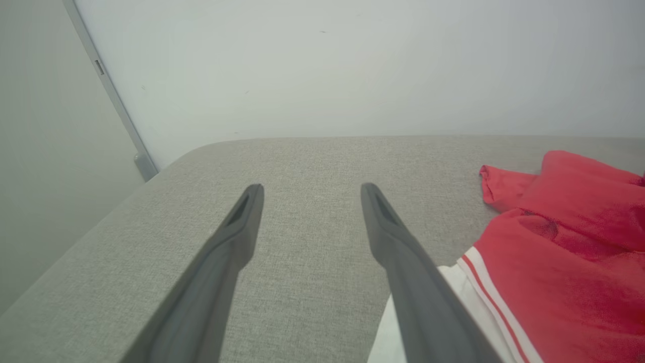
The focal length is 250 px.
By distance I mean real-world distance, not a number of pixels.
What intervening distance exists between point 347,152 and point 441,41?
0.340 metres

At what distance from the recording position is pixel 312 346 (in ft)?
0.559

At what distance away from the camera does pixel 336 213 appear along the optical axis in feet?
0.890

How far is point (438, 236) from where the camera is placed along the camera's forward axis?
230 millimetres

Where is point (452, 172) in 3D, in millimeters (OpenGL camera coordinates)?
(168, 4, -312)

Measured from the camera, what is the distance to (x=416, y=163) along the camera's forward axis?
34.1 cm

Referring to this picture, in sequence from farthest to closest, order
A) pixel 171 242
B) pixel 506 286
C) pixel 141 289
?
pixel 171 242 → pixel 141 289 → pixel 506 286

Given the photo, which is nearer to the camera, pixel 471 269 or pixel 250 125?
pixel 471 269

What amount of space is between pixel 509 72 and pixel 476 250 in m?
0.508

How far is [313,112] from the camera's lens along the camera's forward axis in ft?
2.109

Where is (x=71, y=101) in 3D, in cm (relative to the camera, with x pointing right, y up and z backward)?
(-62.7, 18.7, -58.2)

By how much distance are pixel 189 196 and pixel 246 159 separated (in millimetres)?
110

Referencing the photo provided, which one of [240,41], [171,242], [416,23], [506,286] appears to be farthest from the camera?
[240,41]

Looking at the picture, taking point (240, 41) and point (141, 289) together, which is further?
point (240, 41)

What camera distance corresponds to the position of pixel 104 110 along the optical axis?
2.194 feet

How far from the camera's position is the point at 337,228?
25.2cm

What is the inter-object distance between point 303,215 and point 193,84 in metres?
0.580

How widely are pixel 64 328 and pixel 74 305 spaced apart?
0.023m

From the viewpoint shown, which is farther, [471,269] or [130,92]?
[130,92]

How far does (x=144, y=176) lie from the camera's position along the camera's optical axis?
81.4cm

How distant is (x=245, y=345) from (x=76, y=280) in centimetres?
21.3

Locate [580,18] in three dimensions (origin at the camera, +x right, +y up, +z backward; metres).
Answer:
(0.506, 0.306, -0.435)

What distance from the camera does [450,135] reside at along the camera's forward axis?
0.421 metres
